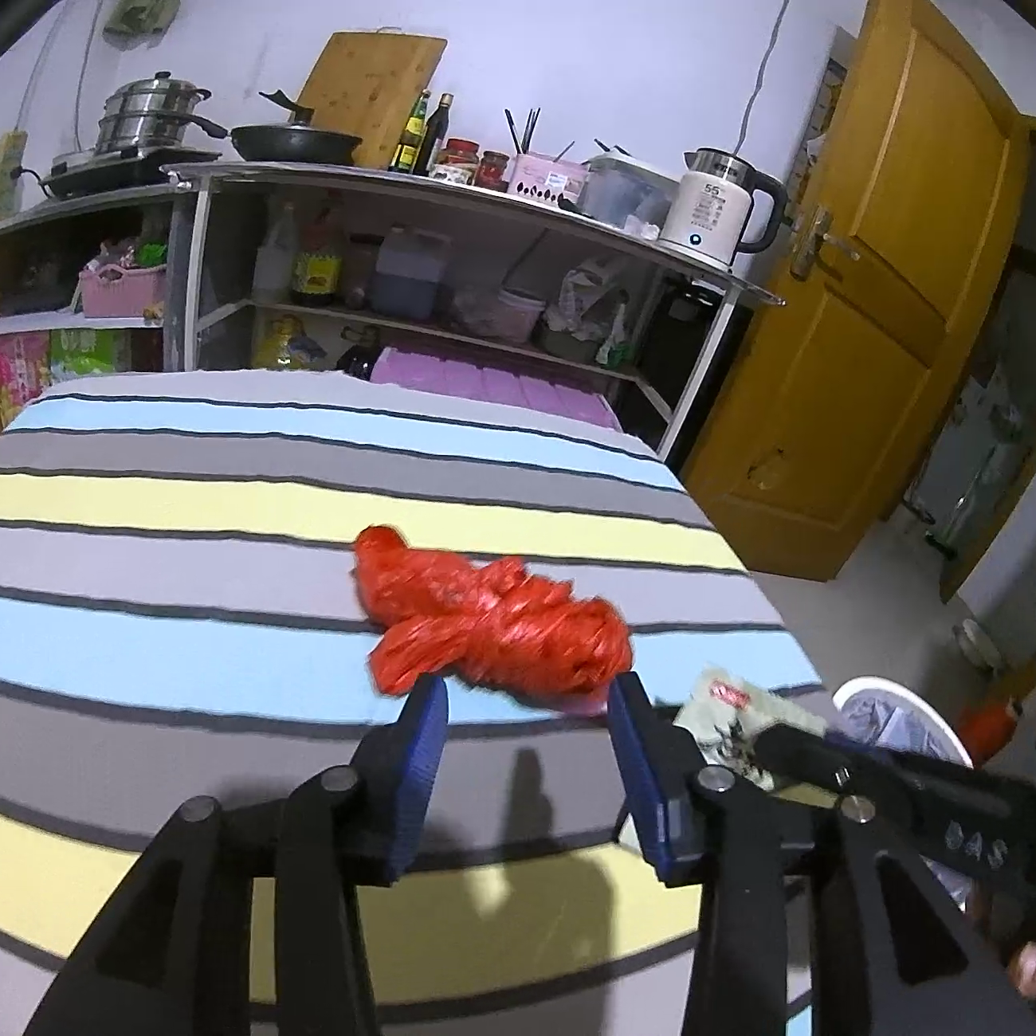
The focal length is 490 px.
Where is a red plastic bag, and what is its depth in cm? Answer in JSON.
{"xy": [517, 631], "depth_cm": 17.5}
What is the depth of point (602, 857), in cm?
15.3
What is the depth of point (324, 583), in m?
0.213
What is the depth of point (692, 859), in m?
0.064
